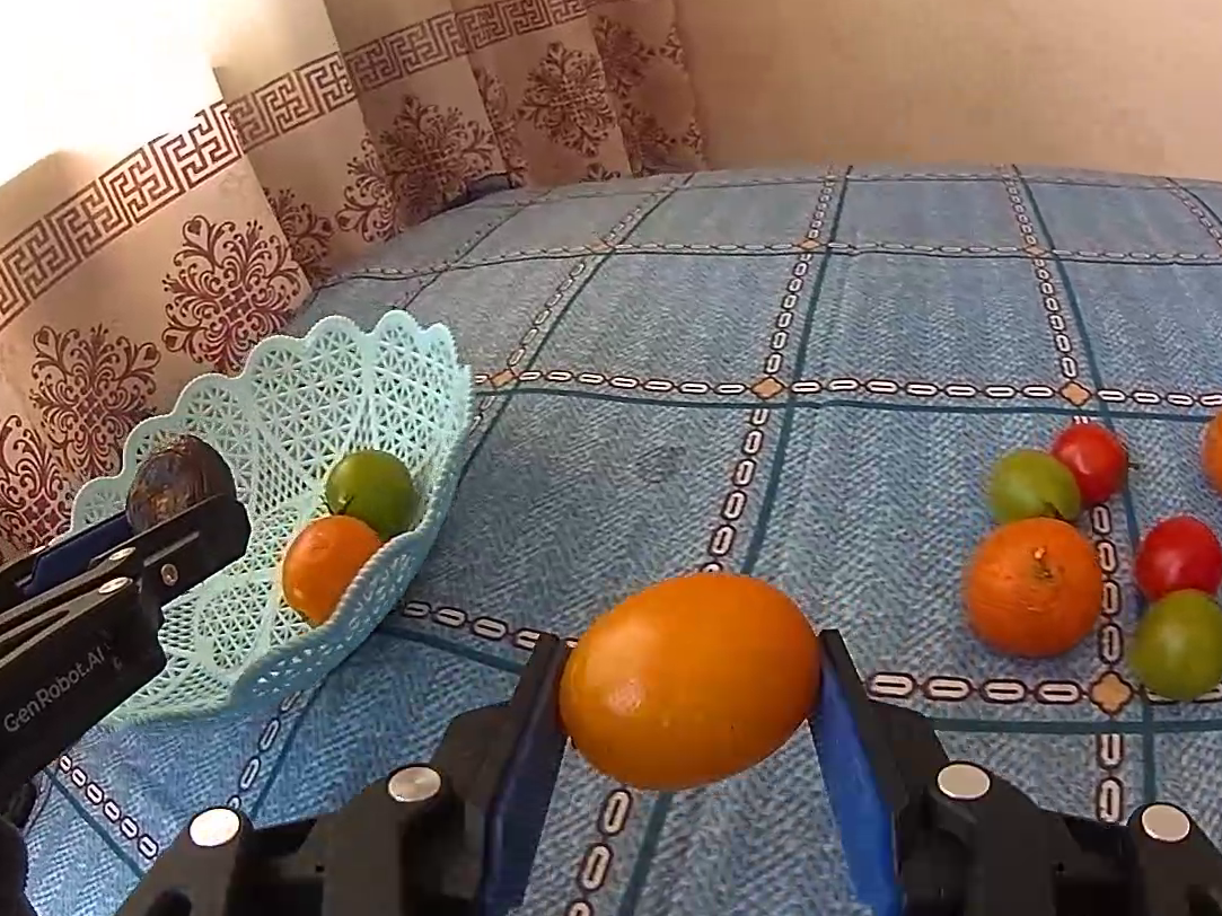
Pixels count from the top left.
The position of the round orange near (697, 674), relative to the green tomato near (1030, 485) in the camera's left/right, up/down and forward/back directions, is 10.0 cm left, 2.6 cm down and 9.0 cm back.
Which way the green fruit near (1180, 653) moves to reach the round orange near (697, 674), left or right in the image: left.
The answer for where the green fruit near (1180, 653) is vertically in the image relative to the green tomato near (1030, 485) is down.
